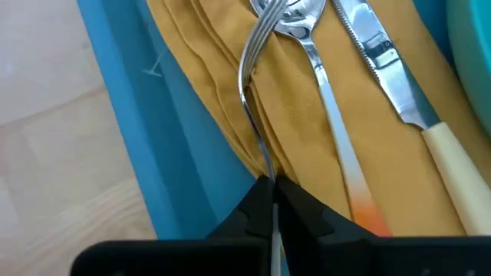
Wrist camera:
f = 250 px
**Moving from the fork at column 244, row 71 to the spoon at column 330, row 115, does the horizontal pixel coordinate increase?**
yes

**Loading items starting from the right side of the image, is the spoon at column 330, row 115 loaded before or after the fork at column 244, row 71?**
before

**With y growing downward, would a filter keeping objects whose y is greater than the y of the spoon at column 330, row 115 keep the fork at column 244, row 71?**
no

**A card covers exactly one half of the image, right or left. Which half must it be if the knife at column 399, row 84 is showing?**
left

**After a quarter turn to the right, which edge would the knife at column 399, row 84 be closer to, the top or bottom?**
bottom

